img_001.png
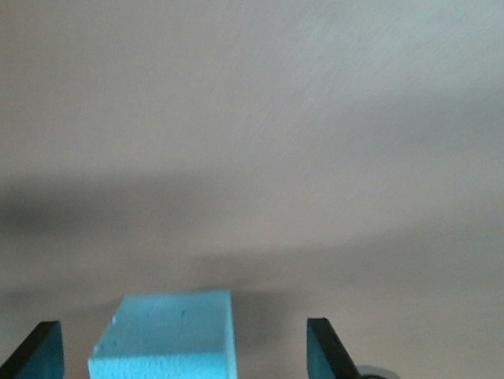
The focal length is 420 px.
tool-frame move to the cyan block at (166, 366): 1 cm left / 2 cm down / 0 cm back
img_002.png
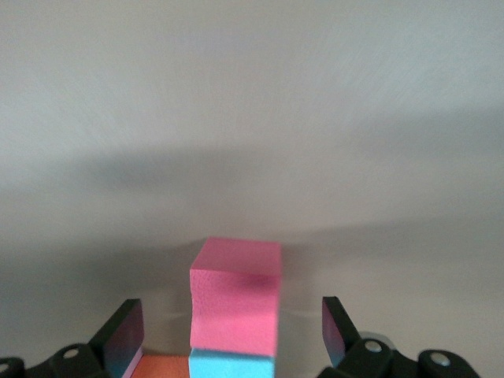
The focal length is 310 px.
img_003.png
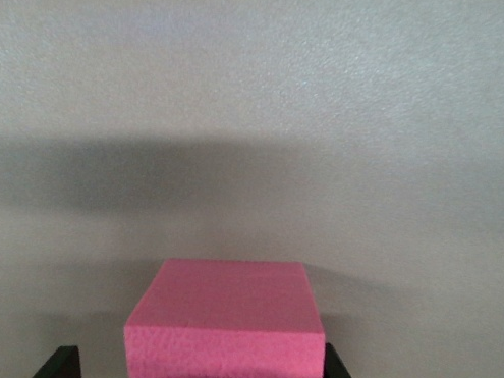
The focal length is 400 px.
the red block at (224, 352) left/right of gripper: right
